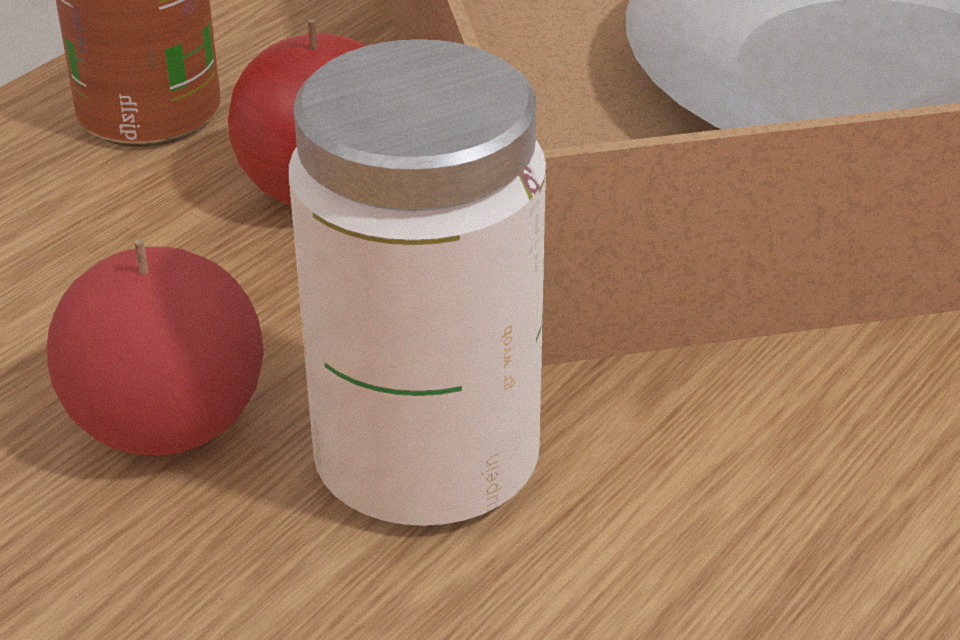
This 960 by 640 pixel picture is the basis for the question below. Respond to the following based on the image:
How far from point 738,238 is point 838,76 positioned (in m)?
0.162

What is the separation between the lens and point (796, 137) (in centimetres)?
49.1

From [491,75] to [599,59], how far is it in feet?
0.809

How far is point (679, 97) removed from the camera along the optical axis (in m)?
0.600

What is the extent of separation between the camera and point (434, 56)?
432 mm

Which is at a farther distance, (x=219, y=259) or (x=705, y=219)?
(x=219, y=259)

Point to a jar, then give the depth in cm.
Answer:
(420, 277), 41.2 cm

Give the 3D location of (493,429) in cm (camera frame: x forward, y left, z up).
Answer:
(45.1, -0.4, -2.9)

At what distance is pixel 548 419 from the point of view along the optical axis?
0.506 m

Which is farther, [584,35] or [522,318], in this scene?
[584,35]

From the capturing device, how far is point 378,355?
1.408 ft

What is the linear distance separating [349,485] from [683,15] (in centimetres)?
28.0

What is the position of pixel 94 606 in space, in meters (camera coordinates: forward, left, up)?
(0.449, 0.100, -0.075)

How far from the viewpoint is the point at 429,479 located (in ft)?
1.487

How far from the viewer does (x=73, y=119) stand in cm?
63.8

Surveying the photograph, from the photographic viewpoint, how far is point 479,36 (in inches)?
26.73

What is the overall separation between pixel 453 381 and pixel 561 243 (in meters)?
0.080
